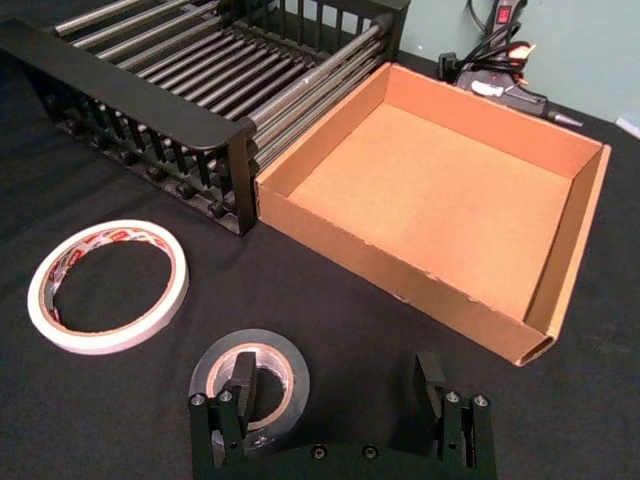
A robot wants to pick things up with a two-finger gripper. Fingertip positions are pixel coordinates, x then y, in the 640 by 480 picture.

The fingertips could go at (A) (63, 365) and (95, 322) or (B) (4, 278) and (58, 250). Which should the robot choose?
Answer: A

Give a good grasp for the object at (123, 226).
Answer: [[18, 338], [76, 306]]

